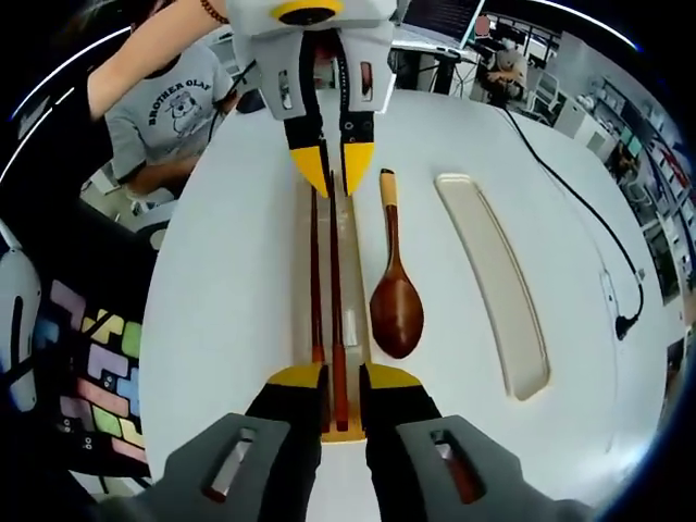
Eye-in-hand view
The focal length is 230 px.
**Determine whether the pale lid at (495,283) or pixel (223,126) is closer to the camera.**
the pale lid at (495,283)

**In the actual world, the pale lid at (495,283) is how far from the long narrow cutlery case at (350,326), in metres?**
0.132 m

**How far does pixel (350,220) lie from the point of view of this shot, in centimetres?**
20.1 cm

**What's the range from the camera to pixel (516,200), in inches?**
8.6 in

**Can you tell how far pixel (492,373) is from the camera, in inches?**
5.4 in

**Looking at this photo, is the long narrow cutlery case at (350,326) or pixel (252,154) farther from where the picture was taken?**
pixel (252,154)

